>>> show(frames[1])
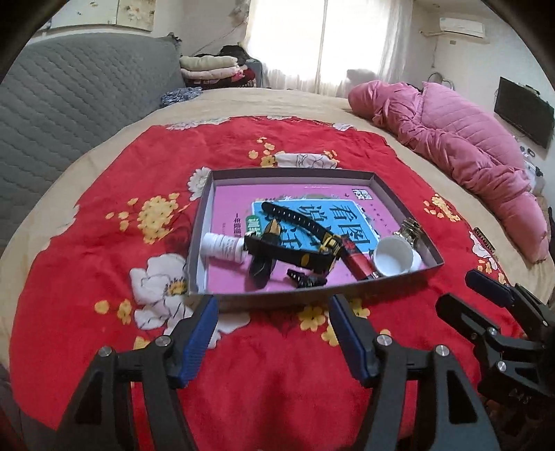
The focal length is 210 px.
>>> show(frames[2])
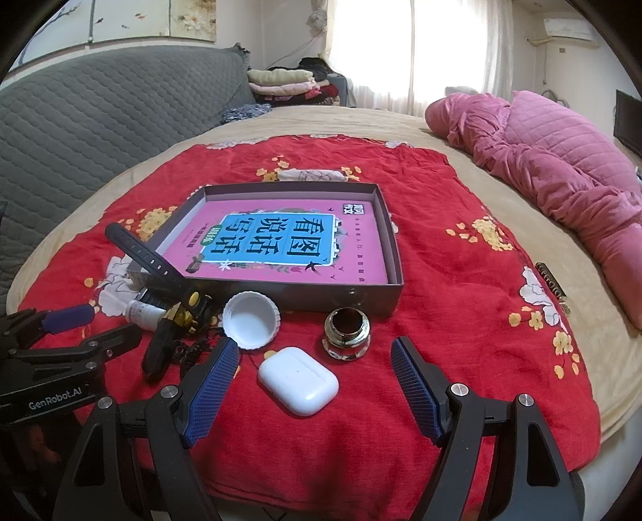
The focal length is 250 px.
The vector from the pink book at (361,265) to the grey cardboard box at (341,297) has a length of 0.066 meters.
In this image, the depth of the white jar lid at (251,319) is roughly 0.214 meters.
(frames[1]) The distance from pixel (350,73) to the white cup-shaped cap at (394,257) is 2.972 meters.
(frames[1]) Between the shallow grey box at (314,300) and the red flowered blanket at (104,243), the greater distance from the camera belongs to the red flowered blanket.
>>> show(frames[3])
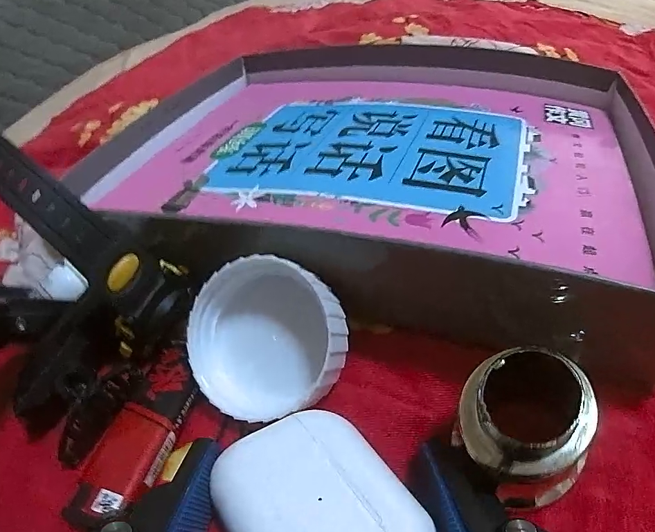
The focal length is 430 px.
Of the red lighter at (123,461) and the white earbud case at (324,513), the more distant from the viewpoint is the red lighter.
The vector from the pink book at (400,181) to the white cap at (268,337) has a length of 0.100 meters.
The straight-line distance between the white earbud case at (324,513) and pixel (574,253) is 0.125 meters.
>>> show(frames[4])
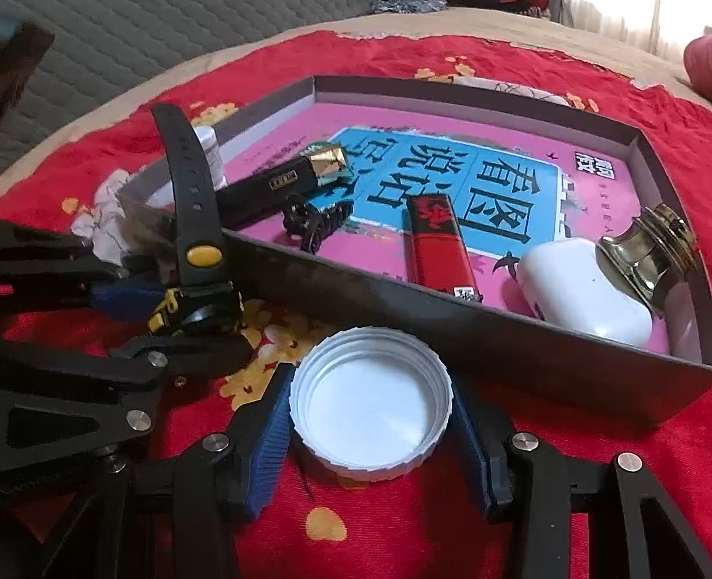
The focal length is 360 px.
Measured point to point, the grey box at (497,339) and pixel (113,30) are 0.850 meters apart.
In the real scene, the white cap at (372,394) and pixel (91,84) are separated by 0.781 meters, point to point.
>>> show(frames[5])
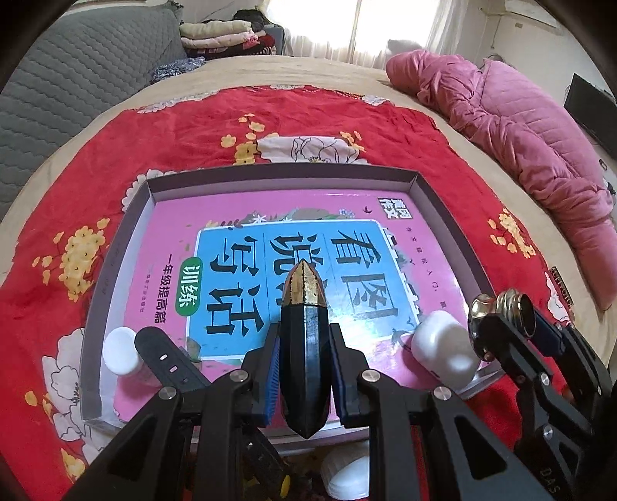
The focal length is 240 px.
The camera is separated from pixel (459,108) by 0.491 meters.
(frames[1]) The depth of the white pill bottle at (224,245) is 0.217 meters.
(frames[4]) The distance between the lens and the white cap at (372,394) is 0.115 meters.
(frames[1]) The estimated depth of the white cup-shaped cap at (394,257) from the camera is 0.224 meters.
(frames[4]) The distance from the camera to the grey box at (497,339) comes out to 0.103 meters.
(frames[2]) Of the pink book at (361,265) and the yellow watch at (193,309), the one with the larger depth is the pink book.
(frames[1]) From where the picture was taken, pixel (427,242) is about 0.244 meters away.
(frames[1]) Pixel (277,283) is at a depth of 0.219 meters.
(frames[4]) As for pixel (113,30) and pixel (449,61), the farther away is pixel (113,30).
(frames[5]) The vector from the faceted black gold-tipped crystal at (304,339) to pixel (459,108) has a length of 0.818 meters.
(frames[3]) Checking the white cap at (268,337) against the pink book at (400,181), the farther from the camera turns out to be the pink book.
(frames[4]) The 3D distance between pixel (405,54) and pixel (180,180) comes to 0.460 meters.
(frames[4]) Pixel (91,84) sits 0.484 meters from the camera.
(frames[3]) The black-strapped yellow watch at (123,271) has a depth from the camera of 0.135 meters.
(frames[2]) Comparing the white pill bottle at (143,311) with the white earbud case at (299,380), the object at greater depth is the white pill bottle.
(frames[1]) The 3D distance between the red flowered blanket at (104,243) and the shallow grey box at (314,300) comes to 0.286 meters.
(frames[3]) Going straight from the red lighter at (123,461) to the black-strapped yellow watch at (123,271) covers 0.064 meters.
